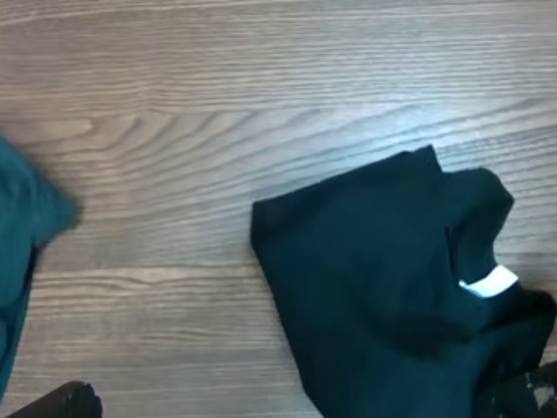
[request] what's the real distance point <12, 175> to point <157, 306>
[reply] 0.146 m
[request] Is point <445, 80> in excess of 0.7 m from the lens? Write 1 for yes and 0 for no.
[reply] 0
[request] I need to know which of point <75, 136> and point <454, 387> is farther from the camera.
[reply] point <75, 136>
